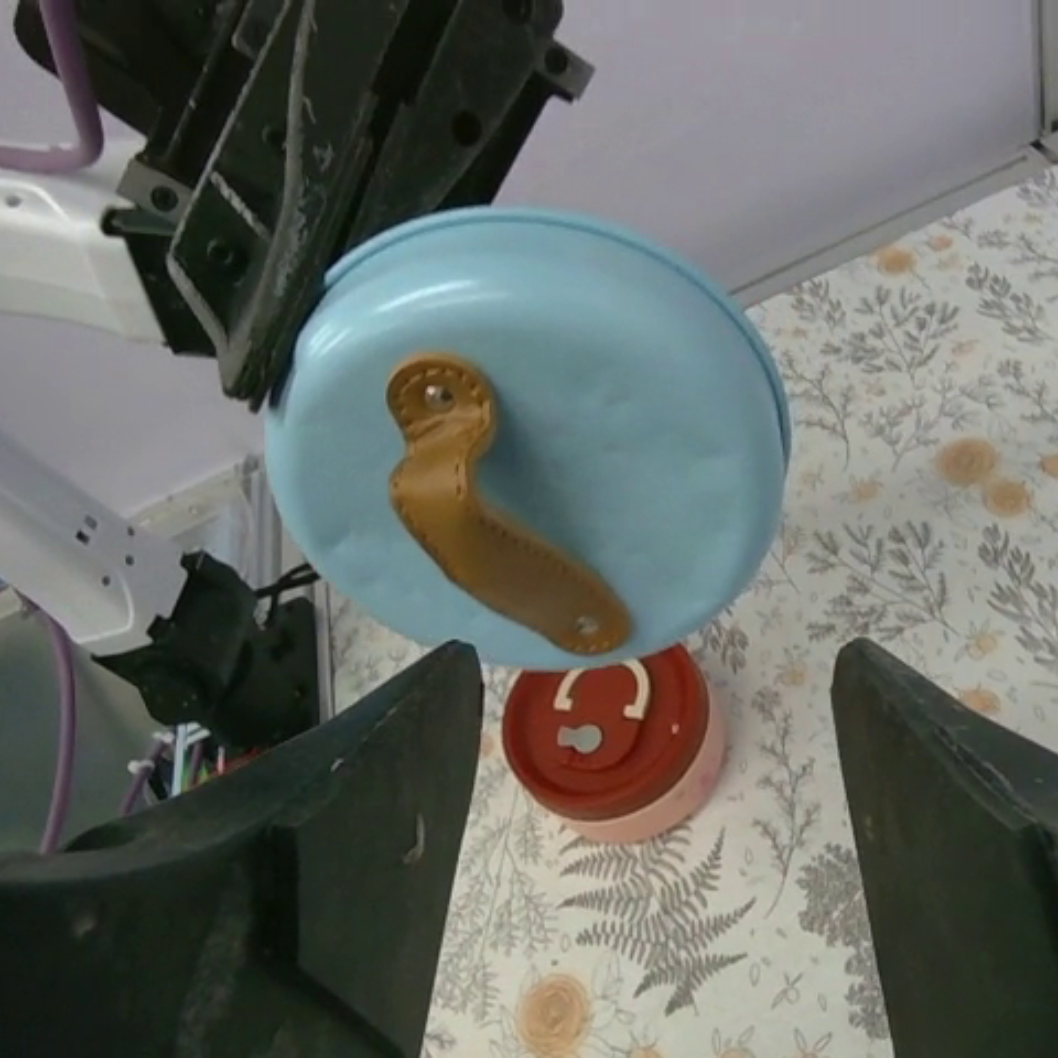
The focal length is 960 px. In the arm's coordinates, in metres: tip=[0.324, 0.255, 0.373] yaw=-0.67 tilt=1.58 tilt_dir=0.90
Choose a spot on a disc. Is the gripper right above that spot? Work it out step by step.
Disc: at (600, 397)
Where the gripper would land: below the image
Offset right in the image ≈ -0.006 m
Offset up in the image ≈ 0.048 m
Image right, in the arm's axes = (cos(yaw), sin(yaw)) = (cos(-0.67), sin(-0.67)) = (0.784, -0.621)
Image up, in the arm's axes = (-sin(yaw), cos(yaw)) = (0.621, 0.784)
Move = offset right × image right + offset up × image up = -0.006 × (0.784, -0.621) + 0.048 × (0.621, 0.784) = (0.025, 0.041) m
Target = tip + move = (0.324, 0.255) + (0.025, 0.041) = (0.349, 0.296) m
Length of the move = √(0.025² + 0.041²) = 0.048 m
Lined up (within 0.02 m)? 0.048 ≥ 0.02, so no
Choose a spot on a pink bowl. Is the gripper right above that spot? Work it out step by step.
Pink bowl: at (611, 739)
Where the gripper would land: below the image
Offset right in the image ≈ -0.129 m
Offset up in the image ≈ 0.163 m
Image right, in the arm's axes = (cos(yaw), sin(yaw)) = (cos(-0.67), sin(-0.67)) = (0.784, -0.621)
Image up, in the arm's axes = (-sin(yaw), cos(yaw)) = (0.621, 0.784)
Move = offset right × image right + offset up × image up = -0.129 × (0.784, -0.621) + 0.163 × (0.621, 0.784) = (0.000, 0.208) m
Target = tip + move = (0.324, 0.255) + (0.000, 0.208) = (0.324, 0.463) m
Length of the move = √(0.000² + 0.208²) = 0.208 m
Lined up (within 0.02 m)? 0.208 ≥ 0.02, so no
